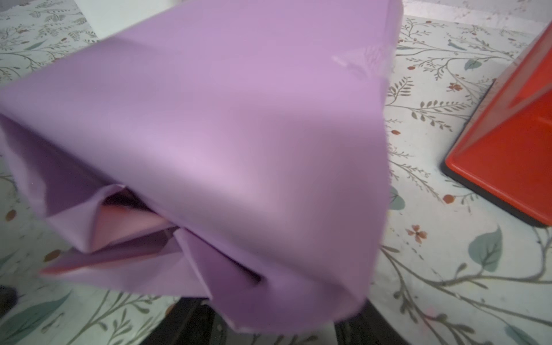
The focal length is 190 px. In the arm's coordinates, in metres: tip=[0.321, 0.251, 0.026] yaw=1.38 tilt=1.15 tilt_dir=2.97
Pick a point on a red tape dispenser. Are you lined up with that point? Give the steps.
Red tape dispenser: at (499, 158)
Where the gripper would land if lowered straight down: (275, 284)
Gap right in the picture ≈ 0.135 m
Gap up in the picture ≈ 0.058 m
Picture right, in the arm's axes = (cos(yaw), sin(yaw)) = (cos(1.38), sin(1.38)) = (0.190, 0.982)
Picture up, in the arm's axes = (-sin(yaw), cos(yaw)) = (-0.982, 0.190)
Move = gap right × picture right + gap up × picture up = 0.135 × (0.190, 0.982) + 0.058 × (-0.982, 0.190) = (-0.031, 0.144) m
Target = tip + move = (0.321, 0.251) + (-0.031, 0.144) = (0.290, 0.395) m
Distance to move = √((-0.031)² + 0.144²) = 0.147 m
Lined up (within 0.02 m)? 0.147 ≥ 0.02, so no
